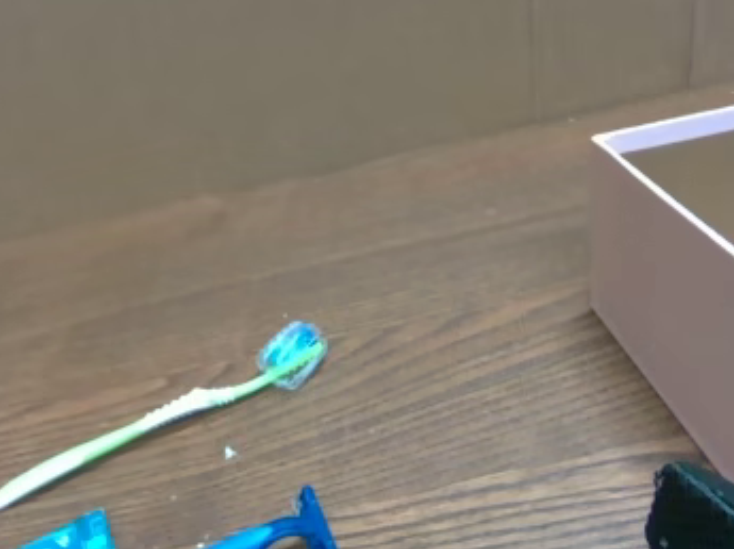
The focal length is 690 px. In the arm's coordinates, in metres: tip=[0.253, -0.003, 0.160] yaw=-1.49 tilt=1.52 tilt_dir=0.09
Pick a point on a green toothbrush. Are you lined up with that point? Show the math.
Green toothbrush: pixel (294, 352)
Where the gripper would land if lowered straight down: below the picture
Offset right in the picture ≈ -0.043 m
Offset up in the picture ≈ 0.241 m
Picture right, in the arm's axes = (cos(yaw), sin(yaw)) = (cos(-1.49), sin(-1.49)) = (0.081, -0.997)
Picture up, in the arm's axes = (-sin(yaw), cos(yaw)) = (0.997, 0.081)
Move = offset right × picture right + offset up × picture up = -0.043 × (0.081, -0.997) + 0.241 × (0.997, 0.081) = (0.237, 0.062) m
Target = tip + move = (0.253, -0.003) + (0.237, 0.062) = (0.490, 0.059) m
Length of the move = √(0.237² + 0.062²) = 0.245 m
Lined up (within 0.02 m)? 0.245 ≥ 0.02, so no
